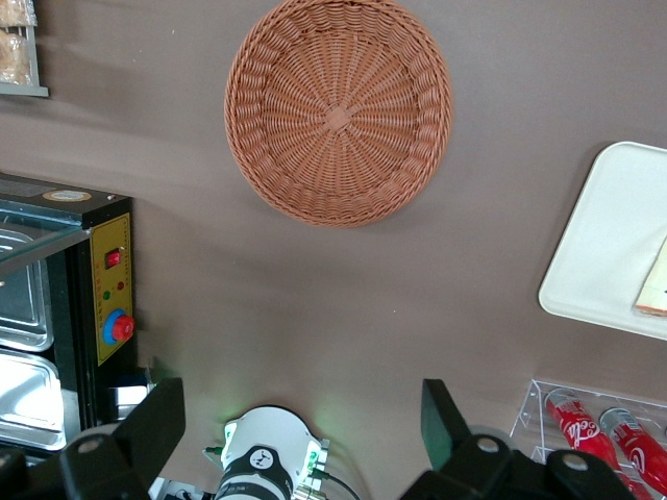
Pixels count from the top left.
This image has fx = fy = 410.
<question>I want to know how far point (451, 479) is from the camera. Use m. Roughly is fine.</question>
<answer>Maybe 0.09 metres.</answer>
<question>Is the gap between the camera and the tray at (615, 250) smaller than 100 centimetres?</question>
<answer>yes</answer>
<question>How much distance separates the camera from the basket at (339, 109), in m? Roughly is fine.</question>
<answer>The basket at (339, 109) sits about 0.56 metres away.</answer>
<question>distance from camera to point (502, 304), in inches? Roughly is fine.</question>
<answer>Looks like 25 inches.</answer>
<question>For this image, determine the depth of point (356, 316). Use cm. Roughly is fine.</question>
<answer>67 centimetres.</answer>
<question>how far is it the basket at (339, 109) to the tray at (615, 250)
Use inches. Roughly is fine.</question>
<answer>Around 18 inches, point to point.</answer>
